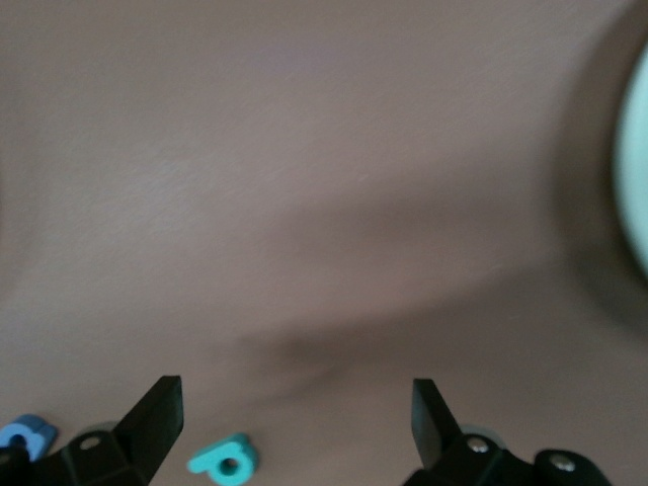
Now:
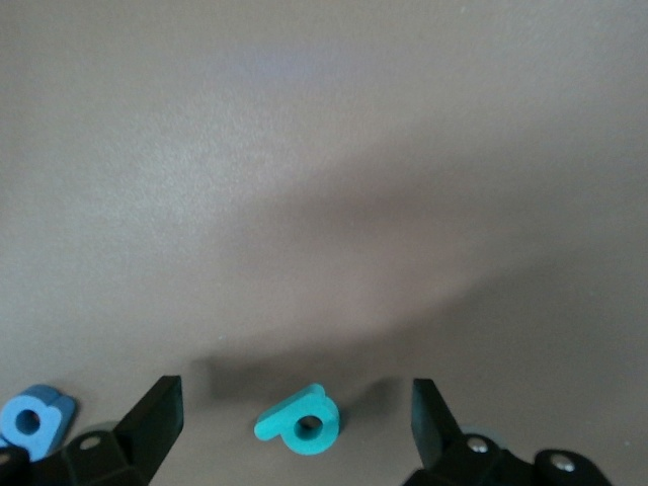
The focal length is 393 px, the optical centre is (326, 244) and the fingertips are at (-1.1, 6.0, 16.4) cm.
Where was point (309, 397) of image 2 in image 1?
[231, 444]
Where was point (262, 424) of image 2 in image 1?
[194, 461]
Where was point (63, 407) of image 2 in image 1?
[46, 434]
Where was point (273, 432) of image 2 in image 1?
[202, 468]
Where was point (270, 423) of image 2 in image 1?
[201, 461]
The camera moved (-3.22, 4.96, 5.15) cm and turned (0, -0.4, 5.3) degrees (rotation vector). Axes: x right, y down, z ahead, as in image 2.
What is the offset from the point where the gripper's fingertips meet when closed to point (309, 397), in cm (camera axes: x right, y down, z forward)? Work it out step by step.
Match in image 1: (231, 444)
Lens distortion: small
Corrected for the turn = (231, 444) rotated by (0, 0.4, -5.3) degrees = (253, 451)
Shift in x = 253 − 309 = -56 px
Pixels from centre = 253 − 326 = -73 px
Depth = (focal length × move right − pixels from centre × move ahead) ÷ shift = (393 × (-3.22) − (-73) × 5.15) ÷ (-56) = (-1265.46 − (-375.95)) ÷ (-56) = -889.51 ÷ (-56) = 15.9 cm
Right of the camera = (x − centre x) × depth ÷ focal length = (309 − 326) × 15.9 ÷ 393 = -0.7 cm
Down from the camera = (y − centre y) × depth ÷ focal length = (397 − 244) × 15.9 ÷ 393 = 6.2 cm
From the fingertips = (right, down, depth) − fingertips = (-0.7, 6.2, 15.9) − (-1.1, 6.0, 16.4) = (0.4, 0.2, -0.5) cm
Between the fingers? yes
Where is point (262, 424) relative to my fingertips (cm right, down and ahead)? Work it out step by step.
Match in image 1: (194, 461)
Lens distortion: small
Corrected for the turn = (194, 461) rotated by (0, 0.4, -5.3) degrees = (218, 472)
Shift in y = 472 − 424 = 48 px
Pixels from centre = 472 − 244 = 228 px
Depth = (focal length × move down − pixels from centre × move ahead) ÷ shift = (393 × 4.96 − 228 × 5.15) ÷ 48 = (1949.28 − 1174.2) ÷ 48 = 775.08 ÷ 48 = 16.1 cm
Right of the camera = (x − centre x) × depth ÷ focal length = (262 − 326) × 16.1 ÷ 393 = -2.6 cm
Down from the camera = (y − centre y) × depth ÷ focal length = (424 − 244) × 16.1 ÷ 393 = 7.4 cm
From the fingertips = (right, down, depth) − fingertips = (-2.6, 7.4, 16.1) − (-1.1, 6.0, 16.4) = (-1.5, 1.4, -0.3) cm
Between the fingers? maybe
